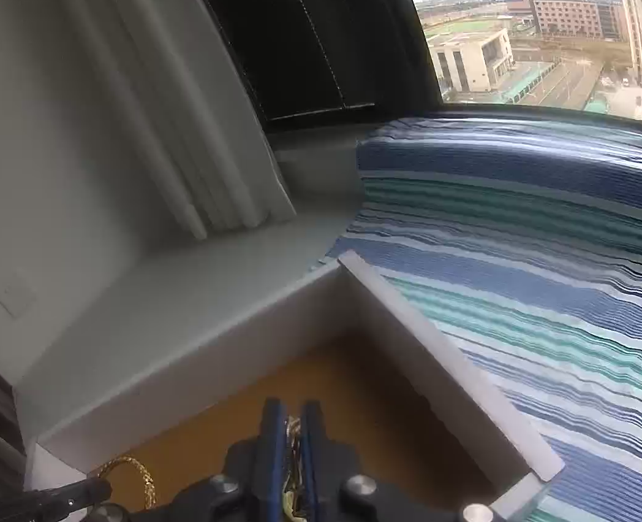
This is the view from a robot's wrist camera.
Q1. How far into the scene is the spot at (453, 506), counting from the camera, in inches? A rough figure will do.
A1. 10 inches

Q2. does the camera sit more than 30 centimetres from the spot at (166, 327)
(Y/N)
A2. Y

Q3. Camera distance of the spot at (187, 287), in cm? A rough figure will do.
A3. 68 centimetres

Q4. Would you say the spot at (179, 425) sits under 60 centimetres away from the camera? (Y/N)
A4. Y

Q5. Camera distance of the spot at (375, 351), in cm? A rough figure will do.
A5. 42 centimetres

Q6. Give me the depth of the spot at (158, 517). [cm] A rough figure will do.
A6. 6 centimetres

